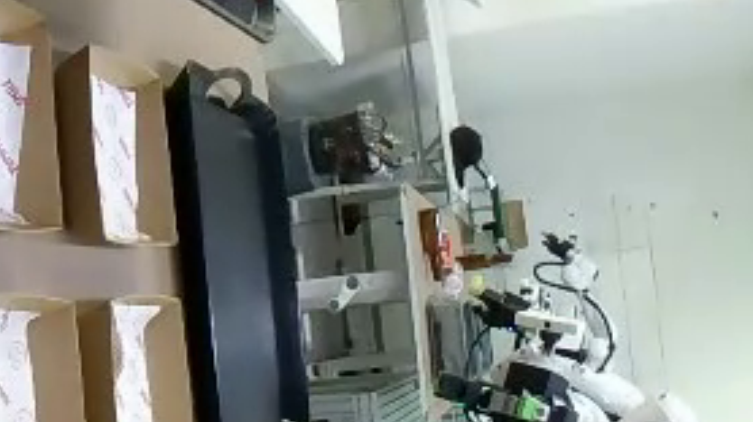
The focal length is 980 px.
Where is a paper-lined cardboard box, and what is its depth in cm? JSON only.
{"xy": [90, 77], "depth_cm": 68.6}
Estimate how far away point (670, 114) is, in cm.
437.2
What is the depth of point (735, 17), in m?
4.04
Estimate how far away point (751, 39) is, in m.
4.13
